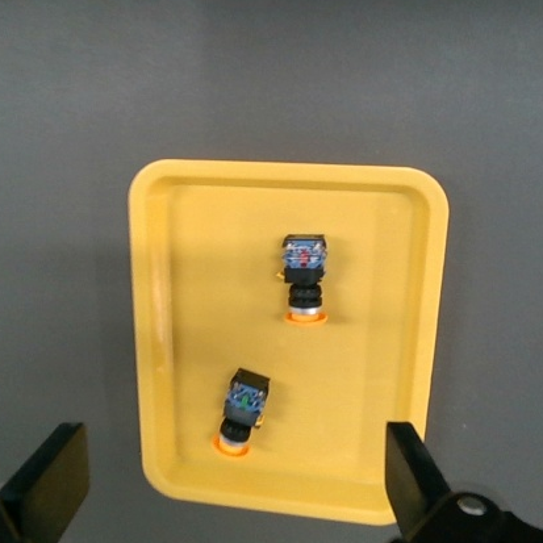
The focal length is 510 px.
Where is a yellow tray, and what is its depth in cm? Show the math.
Location: (211, 220)
Endpoints: (136, 336), (432, 347)
Size in the image = √((432 − 136)² + (347 − 336)²) = 296 px
Physical size ≈ 26.4 cm
Depth = focal length × physical size / size in the image = 510 × 26.4 / 296 = 45.5 cm
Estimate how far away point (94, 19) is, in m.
0.44
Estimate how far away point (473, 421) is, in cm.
46.7
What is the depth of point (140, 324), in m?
0.47
